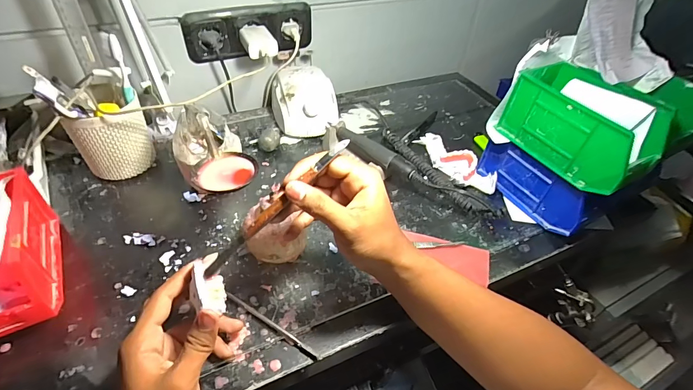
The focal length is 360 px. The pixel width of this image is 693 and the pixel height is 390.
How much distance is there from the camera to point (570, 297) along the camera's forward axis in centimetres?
53.2

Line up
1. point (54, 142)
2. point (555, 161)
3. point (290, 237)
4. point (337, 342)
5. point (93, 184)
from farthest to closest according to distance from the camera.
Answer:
point (54, 142)
point (93, 184)
point (555, 161)
point (337, 342)
point (290, 237)

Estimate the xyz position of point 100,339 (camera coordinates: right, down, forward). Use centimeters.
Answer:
(-25.0, 14.7, 36.7)

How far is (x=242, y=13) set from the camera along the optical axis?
0.594 m

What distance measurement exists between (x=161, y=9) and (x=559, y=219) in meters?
0.652

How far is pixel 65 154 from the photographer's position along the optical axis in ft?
1.838

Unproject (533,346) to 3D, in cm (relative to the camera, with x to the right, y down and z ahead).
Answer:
(17.9, 14.4, 34.5)

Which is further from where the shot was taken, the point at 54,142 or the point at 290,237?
the point at 54,142

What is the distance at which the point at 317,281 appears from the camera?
42.5cm

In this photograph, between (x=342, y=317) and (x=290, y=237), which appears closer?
(x=290, y=237)

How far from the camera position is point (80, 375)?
1.112 ft

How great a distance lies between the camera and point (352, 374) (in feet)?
1.514

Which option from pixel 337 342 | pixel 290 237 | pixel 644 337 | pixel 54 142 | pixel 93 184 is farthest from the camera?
pixel 644 337

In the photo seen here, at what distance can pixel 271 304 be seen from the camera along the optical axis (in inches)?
15.77

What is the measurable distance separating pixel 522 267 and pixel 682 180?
49.5cm

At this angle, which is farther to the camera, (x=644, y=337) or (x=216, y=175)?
(x=644, y=337)

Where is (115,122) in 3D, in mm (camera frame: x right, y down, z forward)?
(-300, -94, 468)

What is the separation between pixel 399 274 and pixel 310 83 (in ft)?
1.283

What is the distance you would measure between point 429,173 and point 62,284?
490mm

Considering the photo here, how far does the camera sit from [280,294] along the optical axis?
41.1cm

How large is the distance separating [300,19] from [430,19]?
32.7cm

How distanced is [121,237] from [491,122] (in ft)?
1.672

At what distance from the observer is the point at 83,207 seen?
48.4cm
